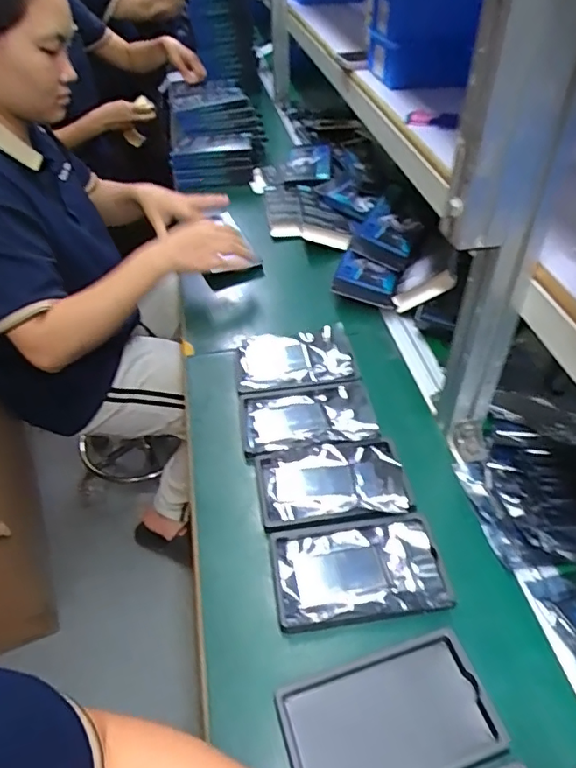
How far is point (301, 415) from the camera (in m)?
0.632
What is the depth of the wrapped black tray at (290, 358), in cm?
70.8
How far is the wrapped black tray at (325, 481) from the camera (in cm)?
57.0
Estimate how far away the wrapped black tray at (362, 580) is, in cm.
50.1
